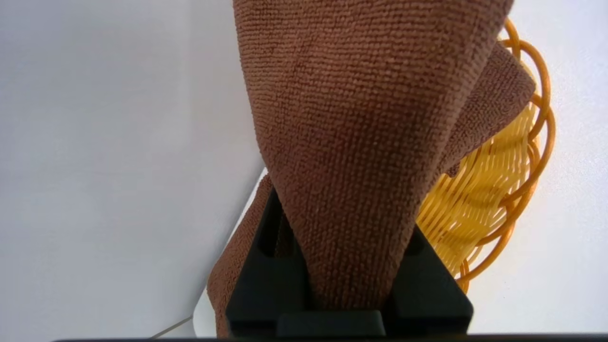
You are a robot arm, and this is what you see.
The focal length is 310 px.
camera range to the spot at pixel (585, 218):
15.9 centimetres
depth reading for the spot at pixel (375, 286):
6.7 centimetres
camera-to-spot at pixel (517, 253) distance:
17.5 centimetres
